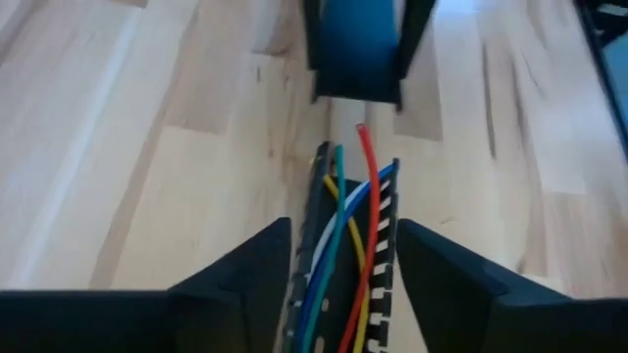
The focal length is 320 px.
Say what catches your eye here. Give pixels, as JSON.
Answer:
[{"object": "cables", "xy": [329, 264]}]

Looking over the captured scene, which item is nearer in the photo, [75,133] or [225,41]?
[75,133]

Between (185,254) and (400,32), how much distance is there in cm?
17.9

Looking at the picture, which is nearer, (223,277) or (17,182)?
(223,277)

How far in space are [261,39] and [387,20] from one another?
119 mm

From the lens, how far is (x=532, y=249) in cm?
23.1

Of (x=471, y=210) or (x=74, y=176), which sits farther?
(x=471, y=210)

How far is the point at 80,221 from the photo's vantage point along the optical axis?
7.38 inches

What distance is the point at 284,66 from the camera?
0.261 meters

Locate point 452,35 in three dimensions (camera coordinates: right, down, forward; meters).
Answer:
(0.133, -0.141, 0.308)

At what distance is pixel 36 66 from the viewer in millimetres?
227

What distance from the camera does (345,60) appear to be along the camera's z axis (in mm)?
172

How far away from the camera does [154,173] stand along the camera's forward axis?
207 mm

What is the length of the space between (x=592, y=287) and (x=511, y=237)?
6.2 centimetres

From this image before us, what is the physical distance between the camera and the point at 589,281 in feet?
0.735

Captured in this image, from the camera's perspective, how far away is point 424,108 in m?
0.266

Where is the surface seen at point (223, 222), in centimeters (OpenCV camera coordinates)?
(-5.9, 2.7, 20.0)
